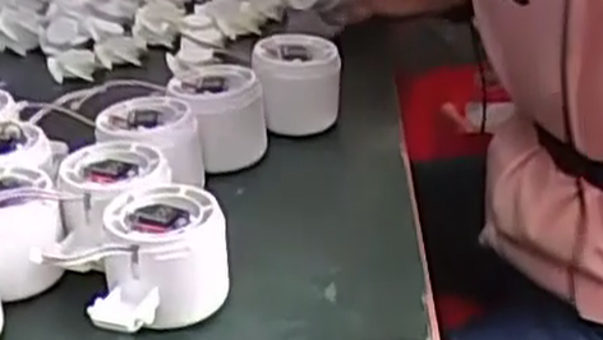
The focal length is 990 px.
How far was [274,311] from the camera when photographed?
488 millimetres

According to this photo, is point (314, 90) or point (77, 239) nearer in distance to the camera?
point (77, 239)

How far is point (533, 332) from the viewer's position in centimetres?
74.5

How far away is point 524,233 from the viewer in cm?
80.4

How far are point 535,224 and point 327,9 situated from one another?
240mm

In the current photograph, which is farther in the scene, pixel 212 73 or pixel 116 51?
pixel 116 51

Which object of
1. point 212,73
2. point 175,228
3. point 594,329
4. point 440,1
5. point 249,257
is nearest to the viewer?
point 175,228

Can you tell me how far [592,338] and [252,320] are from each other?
353mm

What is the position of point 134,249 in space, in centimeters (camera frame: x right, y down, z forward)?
(-7.5, 3.6, 44.7)

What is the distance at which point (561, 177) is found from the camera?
31.96 inches

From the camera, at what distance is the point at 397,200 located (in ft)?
2.111

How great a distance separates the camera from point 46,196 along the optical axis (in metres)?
0.483

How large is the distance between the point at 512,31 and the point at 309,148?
19.7 cm

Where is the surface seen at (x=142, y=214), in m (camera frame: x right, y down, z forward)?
(-0.076, 0.021, 0.472)

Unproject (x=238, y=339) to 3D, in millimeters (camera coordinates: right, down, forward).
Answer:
(-30, 79, 460)

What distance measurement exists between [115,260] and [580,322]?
16.50 inches

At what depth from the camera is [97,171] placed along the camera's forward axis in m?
0.508

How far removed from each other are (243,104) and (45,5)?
29.1 cm

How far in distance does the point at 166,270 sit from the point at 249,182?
16.8 cm

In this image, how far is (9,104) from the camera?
0.589 m

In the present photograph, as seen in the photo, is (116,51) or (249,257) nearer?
(249,257)

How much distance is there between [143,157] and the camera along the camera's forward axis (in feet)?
1.707

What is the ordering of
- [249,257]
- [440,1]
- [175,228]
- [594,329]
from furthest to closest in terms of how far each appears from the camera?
[440,1], [594,329], [249,257], [175,228]
